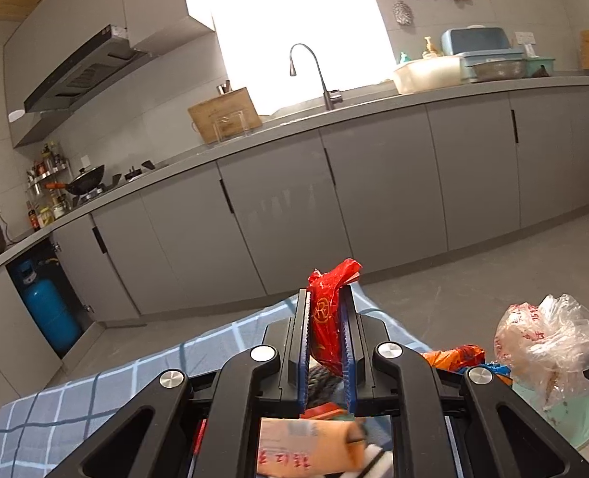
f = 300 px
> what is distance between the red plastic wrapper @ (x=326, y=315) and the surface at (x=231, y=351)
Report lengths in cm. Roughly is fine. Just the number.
37
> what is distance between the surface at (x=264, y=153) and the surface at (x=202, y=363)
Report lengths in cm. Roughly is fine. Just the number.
86
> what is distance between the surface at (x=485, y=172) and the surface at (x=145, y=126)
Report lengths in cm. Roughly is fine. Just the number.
191
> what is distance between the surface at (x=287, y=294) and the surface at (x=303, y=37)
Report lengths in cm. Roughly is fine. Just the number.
136
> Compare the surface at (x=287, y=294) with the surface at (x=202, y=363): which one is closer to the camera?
surface at (x=202, y=363)
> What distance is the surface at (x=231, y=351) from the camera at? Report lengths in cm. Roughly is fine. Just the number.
43
